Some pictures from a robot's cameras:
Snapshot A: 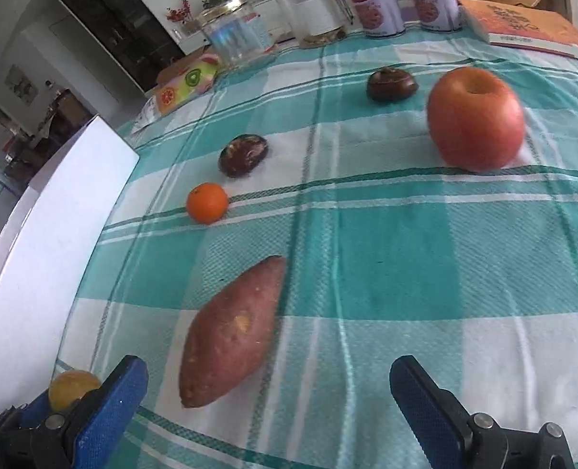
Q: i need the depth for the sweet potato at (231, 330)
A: about 0.130 m
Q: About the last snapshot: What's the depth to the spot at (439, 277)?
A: about 0.137 m
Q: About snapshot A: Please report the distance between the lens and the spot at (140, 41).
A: about 2.383 m
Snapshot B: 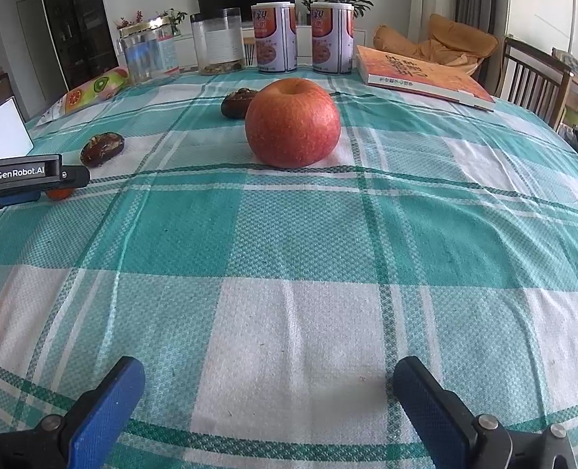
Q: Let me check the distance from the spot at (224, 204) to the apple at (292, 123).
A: about 0.066 m
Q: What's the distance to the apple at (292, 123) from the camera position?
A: about 0.174 m
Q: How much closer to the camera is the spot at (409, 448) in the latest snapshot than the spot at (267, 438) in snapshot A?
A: 0.037 m
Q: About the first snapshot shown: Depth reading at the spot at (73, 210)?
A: about 0.288 m
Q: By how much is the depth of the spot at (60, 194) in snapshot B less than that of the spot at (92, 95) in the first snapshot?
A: 3.036 m
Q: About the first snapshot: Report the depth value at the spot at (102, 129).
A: about 0.336 m
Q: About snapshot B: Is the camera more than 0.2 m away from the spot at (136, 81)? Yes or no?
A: yes
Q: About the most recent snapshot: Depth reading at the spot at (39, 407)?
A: about 0.084 m
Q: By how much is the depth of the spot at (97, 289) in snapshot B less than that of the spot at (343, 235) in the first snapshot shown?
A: 0.039 m
